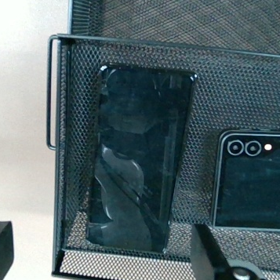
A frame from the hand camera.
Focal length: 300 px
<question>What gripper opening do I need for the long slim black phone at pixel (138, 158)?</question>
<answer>About 6.7 cm</answer>
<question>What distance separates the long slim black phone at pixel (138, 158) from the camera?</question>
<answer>About 24.5 cm</answer>
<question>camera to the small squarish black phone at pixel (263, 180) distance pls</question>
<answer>About 23.3 cm</answer>
